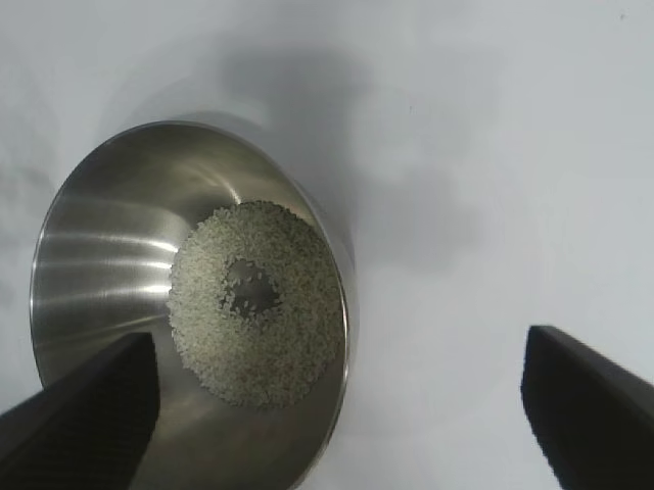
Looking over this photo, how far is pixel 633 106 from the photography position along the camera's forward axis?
0.25 metres

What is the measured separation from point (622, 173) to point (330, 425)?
0.18 meters

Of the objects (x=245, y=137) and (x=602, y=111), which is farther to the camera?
(x=245, y=137)

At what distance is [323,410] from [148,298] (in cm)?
12.9

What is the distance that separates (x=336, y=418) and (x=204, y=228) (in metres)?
0.15

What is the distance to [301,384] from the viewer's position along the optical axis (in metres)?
0.29

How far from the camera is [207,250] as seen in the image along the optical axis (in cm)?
32.2

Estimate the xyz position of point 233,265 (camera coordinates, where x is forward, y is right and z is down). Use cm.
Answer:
(31.7, -5.9, 2.0)

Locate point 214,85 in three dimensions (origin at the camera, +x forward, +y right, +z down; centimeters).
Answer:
(33.9, -7.5, -9.6)

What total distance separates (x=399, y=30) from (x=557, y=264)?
0.15 meters

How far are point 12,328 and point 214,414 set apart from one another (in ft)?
0.62

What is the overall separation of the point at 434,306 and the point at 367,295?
38 mm

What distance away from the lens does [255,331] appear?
0.31 m

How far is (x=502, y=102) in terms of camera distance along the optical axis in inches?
10.78

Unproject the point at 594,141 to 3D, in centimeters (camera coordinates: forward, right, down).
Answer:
(25.7, 12.8, -4.5)

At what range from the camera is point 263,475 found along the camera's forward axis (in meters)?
0.25

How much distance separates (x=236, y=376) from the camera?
1.016 feet

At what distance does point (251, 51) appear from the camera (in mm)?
330

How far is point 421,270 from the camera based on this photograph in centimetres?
28.2

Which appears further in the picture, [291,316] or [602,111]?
[291,316]

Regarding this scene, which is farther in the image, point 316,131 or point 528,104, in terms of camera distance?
point 316,131
